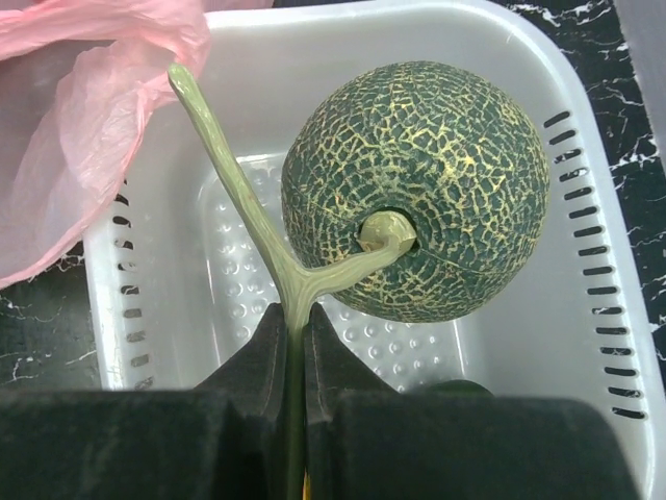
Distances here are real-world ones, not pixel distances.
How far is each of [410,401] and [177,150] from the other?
0.318m

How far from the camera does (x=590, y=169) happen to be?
0.882 ft

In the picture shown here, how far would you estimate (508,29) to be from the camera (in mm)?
275

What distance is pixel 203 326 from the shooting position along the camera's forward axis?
35.1cm

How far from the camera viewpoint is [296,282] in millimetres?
126

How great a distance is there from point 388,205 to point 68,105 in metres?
0.160

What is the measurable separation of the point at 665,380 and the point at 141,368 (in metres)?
0.461

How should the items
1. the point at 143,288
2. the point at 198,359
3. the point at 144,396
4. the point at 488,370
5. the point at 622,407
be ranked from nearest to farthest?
the point at 144,396 → the point at 143,288 → the point at 622,407 → the point at 198,359 → the point at 488,370

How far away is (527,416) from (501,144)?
0.145 m

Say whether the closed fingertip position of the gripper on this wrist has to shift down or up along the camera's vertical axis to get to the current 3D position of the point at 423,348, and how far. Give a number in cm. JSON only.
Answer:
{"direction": "down", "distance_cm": 6.3}

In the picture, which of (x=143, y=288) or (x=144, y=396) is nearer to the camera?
(x=144, y=396)

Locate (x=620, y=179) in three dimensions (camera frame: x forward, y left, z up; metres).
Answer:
(0.453, -0.278, 0.068)

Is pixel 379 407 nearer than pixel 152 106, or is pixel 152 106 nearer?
pixel 379 407

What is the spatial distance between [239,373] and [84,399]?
55mm

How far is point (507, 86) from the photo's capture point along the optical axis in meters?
0.297

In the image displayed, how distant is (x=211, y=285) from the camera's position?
361mm

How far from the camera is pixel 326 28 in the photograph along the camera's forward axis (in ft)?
0.870

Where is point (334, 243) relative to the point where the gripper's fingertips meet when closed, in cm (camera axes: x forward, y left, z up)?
(2.4, -1.2, 2.3)

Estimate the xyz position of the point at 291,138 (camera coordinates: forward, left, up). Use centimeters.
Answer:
(37.6, 3.5, 9.3)

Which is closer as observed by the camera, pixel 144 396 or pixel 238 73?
pixel 144 396

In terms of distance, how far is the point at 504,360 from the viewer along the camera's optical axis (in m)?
0.368

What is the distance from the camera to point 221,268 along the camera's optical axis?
36.4 centimetres

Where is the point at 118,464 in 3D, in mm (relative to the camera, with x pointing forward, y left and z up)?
(29, 15, -15)

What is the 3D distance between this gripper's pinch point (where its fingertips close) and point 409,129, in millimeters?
75

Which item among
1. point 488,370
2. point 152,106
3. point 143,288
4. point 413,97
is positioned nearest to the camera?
point 413,97

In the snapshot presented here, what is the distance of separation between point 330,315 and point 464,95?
0.244 meters

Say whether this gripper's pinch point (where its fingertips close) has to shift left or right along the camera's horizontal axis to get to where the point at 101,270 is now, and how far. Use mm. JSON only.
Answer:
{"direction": "left", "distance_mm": 100}
